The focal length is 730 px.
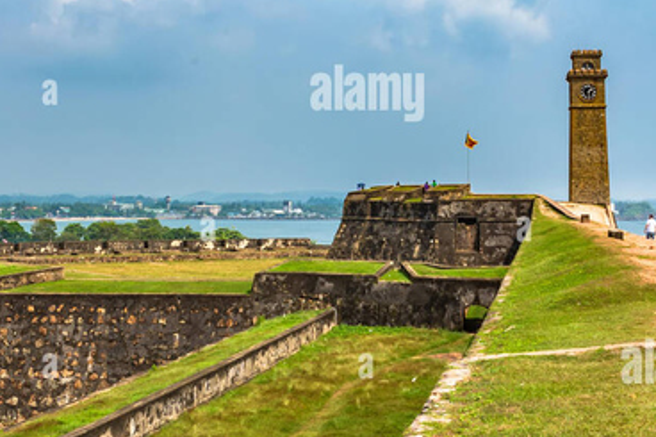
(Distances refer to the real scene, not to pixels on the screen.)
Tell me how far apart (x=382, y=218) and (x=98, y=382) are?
15.8 metres

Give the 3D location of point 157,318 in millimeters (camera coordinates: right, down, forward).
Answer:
(-4093, 2391, 18081)

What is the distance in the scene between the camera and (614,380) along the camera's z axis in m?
7.87

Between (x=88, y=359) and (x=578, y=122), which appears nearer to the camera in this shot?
(x=88, y=359)

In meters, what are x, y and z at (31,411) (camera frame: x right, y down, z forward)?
(-7.10, 4.59, 18.29)

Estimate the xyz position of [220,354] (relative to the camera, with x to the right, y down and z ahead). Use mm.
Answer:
(-2008, 2535, 14060)

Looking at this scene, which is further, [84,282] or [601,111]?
[601,111]

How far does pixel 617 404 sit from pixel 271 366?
7.53 meters

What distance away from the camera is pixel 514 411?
7410mm

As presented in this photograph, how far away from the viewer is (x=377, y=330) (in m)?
17.2

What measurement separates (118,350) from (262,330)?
4333 millimetres

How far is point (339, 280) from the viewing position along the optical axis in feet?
59.6

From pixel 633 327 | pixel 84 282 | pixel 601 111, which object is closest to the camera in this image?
pixel 633 327

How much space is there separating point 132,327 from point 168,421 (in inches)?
320

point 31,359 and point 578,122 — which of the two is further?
point 578,122

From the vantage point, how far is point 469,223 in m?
29.0

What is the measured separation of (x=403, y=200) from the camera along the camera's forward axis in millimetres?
30553

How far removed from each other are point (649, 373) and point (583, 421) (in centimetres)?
184

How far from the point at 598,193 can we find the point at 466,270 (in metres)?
25.0

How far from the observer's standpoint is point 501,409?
7.54 meters

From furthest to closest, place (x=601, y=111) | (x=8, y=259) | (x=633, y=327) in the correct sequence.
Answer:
(x=601, y=111) → (x=8, y=259) → (x=633, y=327)

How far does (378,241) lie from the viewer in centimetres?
3093

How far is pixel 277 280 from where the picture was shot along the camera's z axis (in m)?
18.5
